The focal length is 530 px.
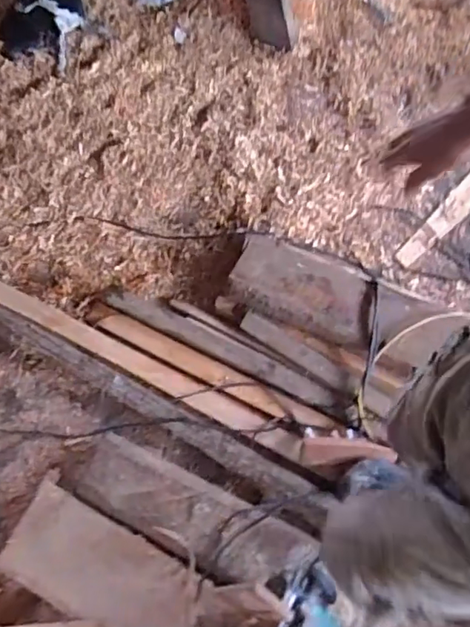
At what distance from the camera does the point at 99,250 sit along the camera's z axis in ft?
5.525

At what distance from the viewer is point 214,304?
5.192 ft

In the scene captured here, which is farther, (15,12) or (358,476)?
(15,12)

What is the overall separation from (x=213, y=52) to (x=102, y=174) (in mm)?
657

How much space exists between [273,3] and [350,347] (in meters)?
1.294

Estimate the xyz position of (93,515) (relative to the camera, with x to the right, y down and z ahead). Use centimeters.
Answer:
(-33.9, 48.1, 131.3)

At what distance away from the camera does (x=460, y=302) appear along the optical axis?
61.55 inches

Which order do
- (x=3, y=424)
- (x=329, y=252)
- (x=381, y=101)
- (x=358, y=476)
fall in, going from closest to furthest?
(x=358, y=476) → (x=3, y=424) → (x=329, y=252) → (x=381, y=101)

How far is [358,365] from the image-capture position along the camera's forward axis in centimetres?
144.3

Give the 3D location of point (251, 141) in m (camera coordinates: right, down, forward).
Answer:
(0.058, -0.595, 1.792)

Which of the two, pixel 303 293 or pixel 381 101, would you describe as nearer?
pixel 303 293

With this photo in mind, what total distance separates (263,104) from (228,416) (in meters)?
1.110

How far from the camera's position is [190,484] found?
1363 mm

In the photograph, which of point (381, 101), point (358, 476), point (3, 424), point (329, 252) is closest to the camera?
point (358, 476)

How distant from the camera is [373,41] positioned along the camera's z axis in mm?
1901

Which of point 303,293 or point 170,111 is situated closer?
point 303,293

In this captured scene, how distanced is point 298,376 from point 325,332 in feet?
0.478

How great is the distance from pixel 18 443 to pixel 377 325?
3.307ft

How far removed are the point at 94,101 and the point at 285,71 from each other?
2.358 feet

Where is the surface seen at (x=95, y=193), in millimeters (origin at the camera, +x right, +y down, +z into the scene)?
(-477, -411, 1766)

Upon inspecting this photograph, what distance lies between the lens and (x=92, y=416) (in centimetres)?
147.9

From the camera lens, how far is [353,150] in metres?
1.760

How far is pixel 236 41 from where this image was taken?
1.929 metres
